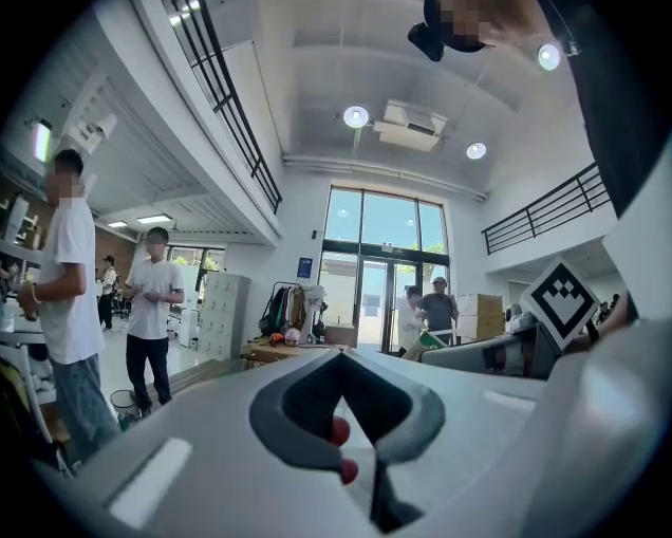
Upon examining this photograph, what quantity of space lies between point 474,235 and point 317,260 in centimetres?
435.1

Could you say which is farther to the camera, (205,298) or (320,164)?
(320,164)

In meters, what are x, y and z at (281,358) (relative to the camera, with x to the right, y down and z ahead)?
(-0.683, 1.122, 1.781)

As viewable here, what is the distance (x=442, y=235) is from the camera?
3.899 metres

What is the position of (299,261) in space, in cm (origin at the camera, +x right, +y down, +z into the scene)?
(-77.1, -15.7, 332.2)

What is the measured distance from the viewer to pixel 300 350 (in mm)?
2036

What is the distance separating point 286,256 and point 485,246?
529.2 cm

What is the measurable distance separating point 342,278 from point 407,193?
9.616 ft

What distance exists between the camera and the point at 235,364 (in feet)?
7.507

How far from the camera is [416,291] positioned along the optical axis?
1862 millimetres

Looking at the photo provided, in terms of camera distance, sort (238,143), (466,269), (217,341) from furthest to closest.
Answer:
(466,269), (217,341), (238,143)

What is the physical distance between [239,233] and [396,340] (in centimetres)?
436.0

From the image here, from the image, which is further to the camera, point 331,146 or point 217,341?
point 331,146

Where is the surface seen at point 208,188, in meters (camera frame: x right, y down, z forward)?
(-1.429, -0.904, 1.406)

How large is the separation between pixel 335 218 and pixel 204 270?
357.4 centimetres

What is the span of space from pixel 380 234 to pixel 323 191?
176.0cm

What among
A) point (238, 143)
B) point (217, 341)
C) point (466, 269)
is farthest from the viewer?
point (466, 269)

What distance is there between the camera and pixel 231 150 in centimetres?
134.5

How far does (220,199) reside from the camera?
1620 millimetres

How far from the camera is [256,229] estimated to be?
2511 millimetres

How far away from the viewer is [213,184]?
1351mm

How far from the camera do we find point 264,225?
104.80 inches
